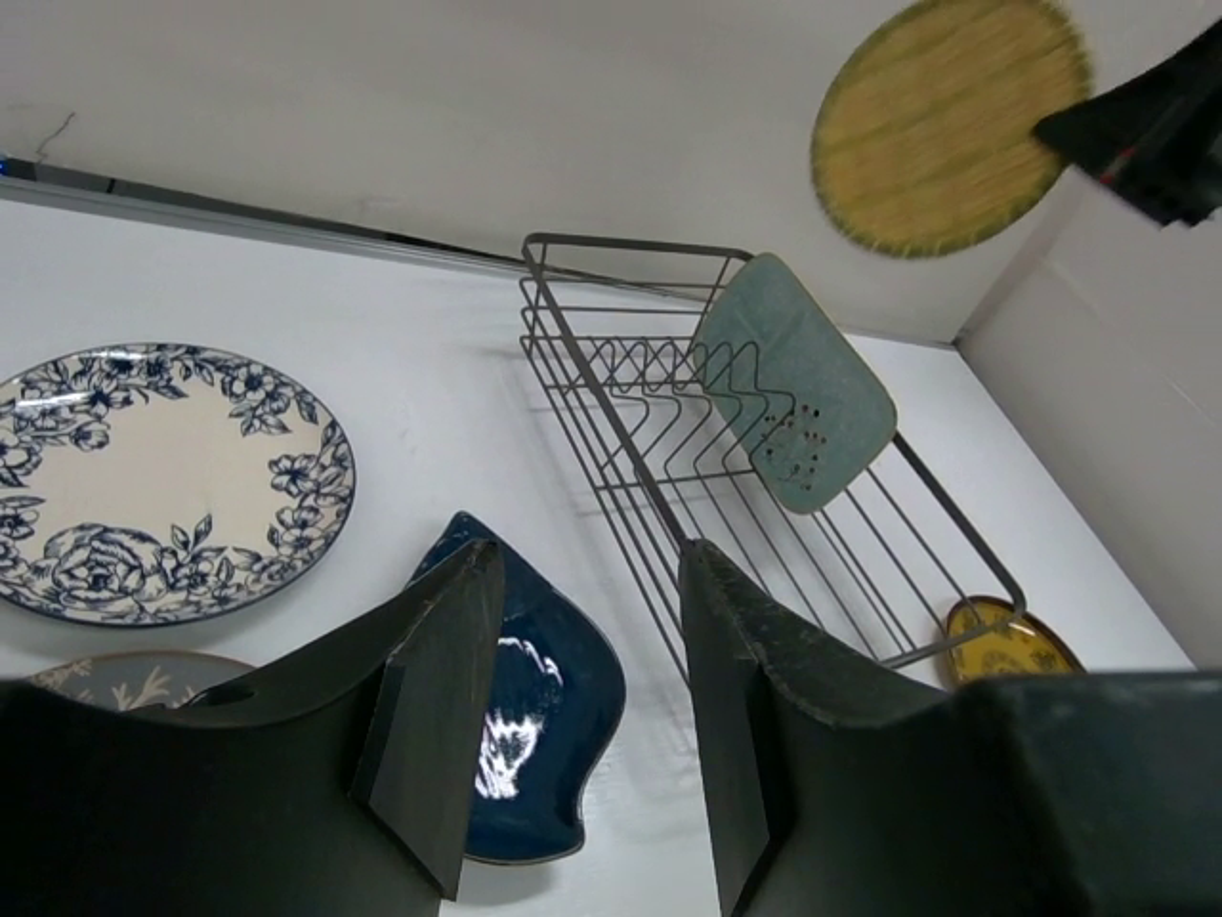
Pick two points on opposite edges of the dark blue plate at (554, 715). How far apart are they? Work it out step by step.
True span ≈ 18.7 cm
Edges: (505, 543), (561, 856)
Span in the image = √((561 - 505)² + (856 - 543)²) = 318 px
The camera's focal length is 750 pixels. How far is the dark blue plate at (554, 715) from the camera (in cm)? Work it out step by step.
Depth = focal length · true span / span in the image = 750 · 18.7 / 318 = 44.1 cm
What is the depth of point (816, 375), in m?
0.587
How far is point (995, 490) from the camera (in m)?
0.809
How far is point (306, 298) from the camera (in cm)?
60.9
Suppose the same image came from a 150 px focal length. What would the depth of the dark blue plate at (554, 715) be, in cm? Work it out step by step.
Depth = focal length · true span / span in the image = 150 · 18.7 / 318 = 8.8 cm
